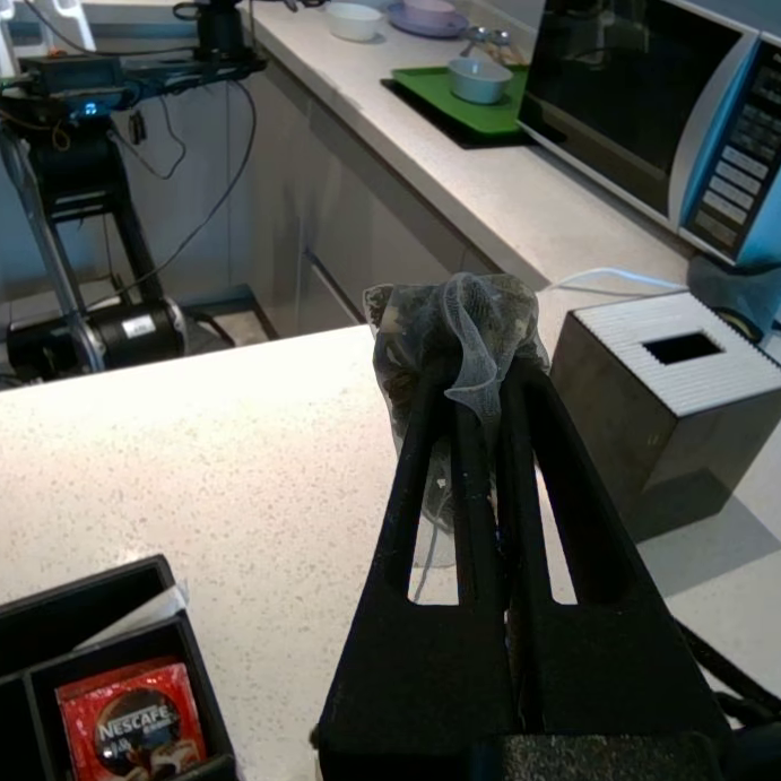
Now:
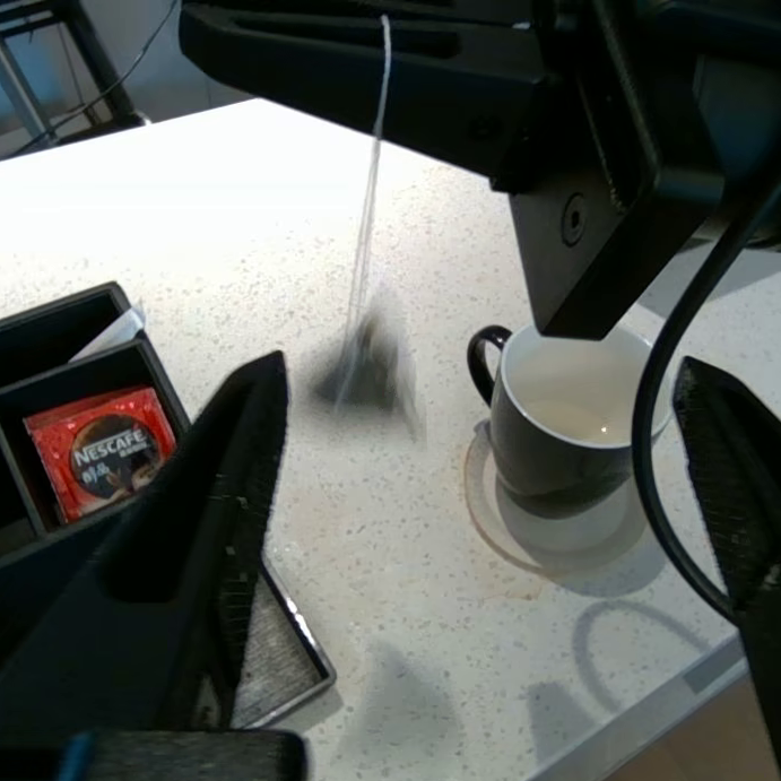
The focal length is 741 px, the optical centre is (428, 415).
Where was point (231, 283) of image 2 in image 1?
[257, 529]
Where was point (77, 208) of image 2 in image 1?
[118, 438]
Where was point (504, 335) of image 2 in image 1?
hidden
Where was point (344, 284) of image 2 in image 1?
[364, 539]
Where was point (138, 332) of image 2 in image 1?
[179, 610]
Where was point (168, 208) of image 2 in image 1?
[204, 445]
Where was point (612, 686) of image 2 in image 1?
out of view
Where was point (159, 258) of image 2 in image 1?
[192, 497]
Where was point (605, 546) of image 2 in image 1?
out of view
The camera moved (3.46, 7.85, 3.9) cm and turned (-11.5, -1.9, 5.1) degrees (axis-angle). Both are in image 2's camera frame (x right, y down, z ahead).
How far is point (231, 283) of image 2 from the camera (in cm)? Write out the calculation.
Same point in image 1: (257, 529)
Lens distortion: small
With the camera's turn undone = (257, 529) rotated by (11.5, 1.9, -5.1) degrees = (289, 393)
Parallax in y = 393 − 283 = 110 px
Pixels from centre = 393 − 415 = -22 px
Depth = (focal length × move down − pixels from centre × move ahead) / parallax = (741 × 7.85 − (-22) × 3.9) / 110 = (5816.85 − (-85.8)) / 110 = 5902.65 / 110 = 53.7 cm
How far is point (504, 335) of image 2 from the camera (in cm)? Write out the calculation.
Same point in image 1: hidden, so can't triangulate
Estimated depth ≈ 41.1 cm
